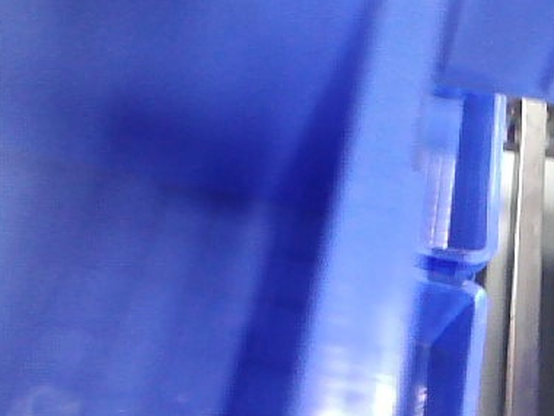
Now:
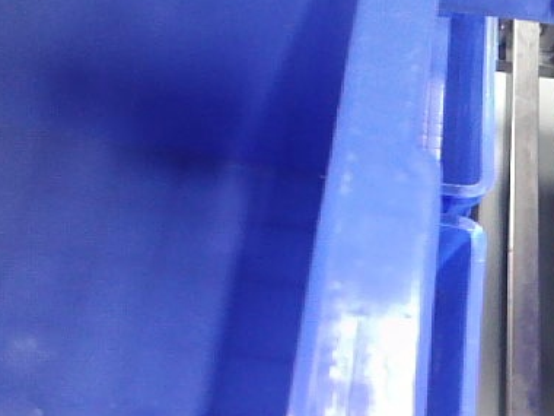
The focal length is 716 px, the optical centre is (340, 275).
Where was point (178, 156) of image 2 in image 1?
[213, 196]
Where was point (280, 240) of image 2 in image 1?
[296, 271]
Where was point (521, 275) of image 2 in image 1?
[521, 342]
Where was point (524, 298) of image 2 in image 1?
[523, 364]
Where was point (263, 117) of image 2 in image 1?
[288, 165]
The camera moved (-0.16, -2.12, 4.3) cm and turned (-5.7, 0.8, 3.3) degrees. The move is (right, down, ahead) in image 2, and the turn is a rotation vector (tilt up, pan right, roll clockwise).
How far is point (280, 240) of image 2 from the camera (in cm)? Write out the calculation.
Match in image 1: (296, 271)
Lens distortion: small
Without the rotation = (296, 271) rotated by (5.7, -0.8, -3.3) degrees = (283, 202)
Disparity in y = 202 - 240 = -38 px
Pixels from centre = 202 - 275 = -73 px
Depth = (focal length * move down - pixels from centre * move ahead) / disparity = (716 * (-2.12) - (-73) * 4.3) / (-38) = (-1517.92 - (-313.9)) / (-38) = -1204.02 / (-38) = 31.7 cm
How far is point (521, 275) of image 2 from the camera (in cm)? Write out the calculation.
Match in image 1: (521, 342)
Lens distortion: small
Without the rotation = (521, 342) rotated by (5.7, -0.8, -3.3) degrees = (511, 260)
Disparity in y = 260 - 275 = -15 px
Pixels from centre = 260 - 275 = -15 px
Depth = (focal length * move down - pixels from centre * move ahead) / disparity = (716 * (-2.12) - (-15) * 4.3) / (-15) = (-1517.92 - (-64.5)) / (-15) = -1453.42 / (-15) = 96.9 cm
